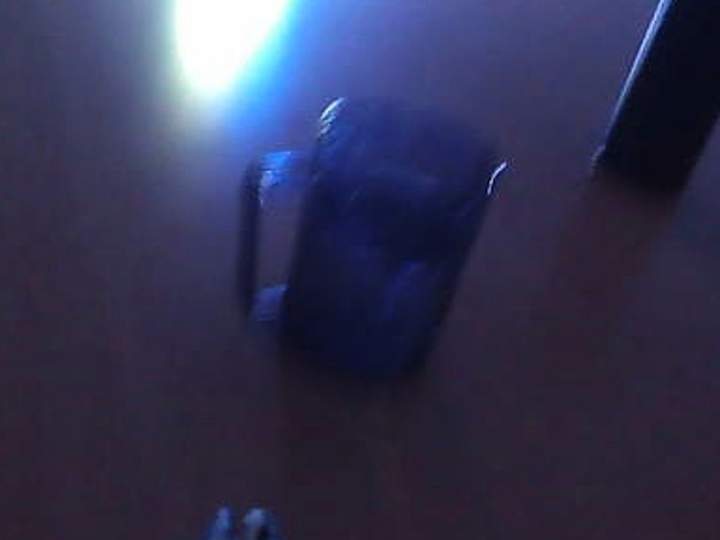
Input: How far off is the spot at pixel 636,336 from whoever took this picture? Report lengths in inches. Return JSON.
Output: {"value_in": 17.7}
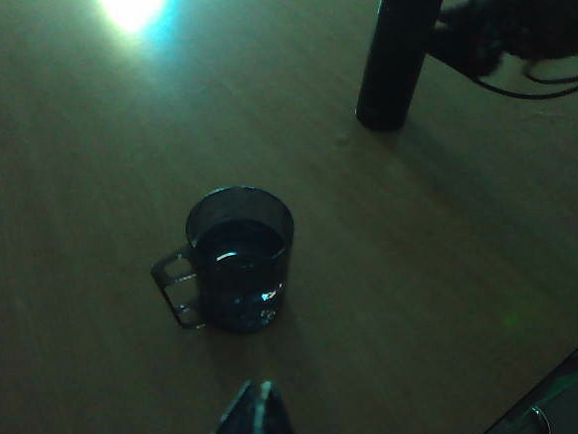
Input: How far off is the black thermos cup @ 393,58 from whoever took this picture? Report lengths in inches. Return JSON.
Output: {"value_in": 19.1}
